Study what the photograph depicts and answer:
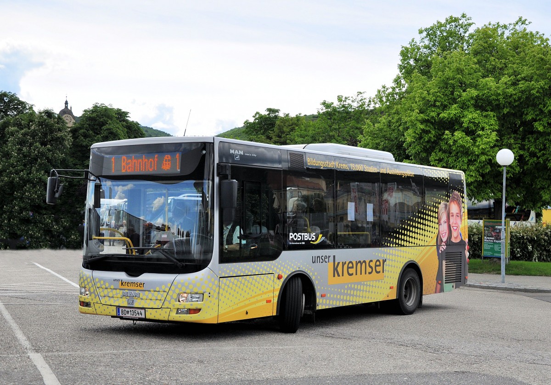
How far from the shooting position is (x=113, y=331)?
1037 centimetres

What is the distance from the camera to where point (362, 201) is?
493 inches

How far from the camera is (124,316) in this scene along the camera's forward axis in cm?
967

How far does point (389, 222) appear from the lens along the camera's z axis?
13.2 m

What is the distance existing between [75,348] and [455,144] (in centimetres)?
2027

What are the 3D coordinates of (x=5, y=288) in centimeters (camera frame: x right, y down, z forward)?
(-706, 250, 1802)

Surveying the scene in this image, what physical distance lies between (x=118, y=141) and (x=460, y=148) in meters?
18.5

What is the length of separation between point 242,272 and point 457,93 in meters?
19.2

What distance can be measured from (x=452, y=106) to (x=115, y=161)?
19.0 metres

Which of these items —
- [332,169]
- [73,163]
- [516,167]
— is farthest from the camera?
[73,163]

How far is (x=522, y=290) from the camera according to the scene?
20.6 m

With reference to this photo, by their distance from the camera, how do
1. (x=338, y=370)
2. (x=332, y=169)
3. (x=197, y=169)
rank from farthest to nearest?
1. (x=332, y=169)
2. (x=197, y=169)
3. (x=338, y=370)

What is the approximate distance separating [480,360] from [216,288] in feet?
11.7

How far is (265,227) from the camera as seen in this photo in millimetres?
10281

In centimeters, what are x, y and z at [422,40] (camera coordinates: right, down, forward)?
(900, -930, 4231)

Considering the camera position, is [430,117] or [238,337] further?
[430,117]

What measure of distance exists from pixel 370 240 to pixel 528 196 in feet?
55.7

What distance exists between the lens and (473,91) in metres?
26.4

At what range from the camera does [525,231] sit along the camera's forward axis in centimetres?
3172

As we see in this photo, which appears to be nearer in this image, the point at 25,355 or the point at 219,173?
the point at 25,355

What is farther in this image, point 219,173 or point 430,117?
point 430,117

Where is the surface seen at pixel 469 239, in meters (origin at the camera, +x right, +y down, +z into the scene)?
(8.92, 2.15, 31.62)

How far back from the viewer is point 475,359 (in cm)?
873
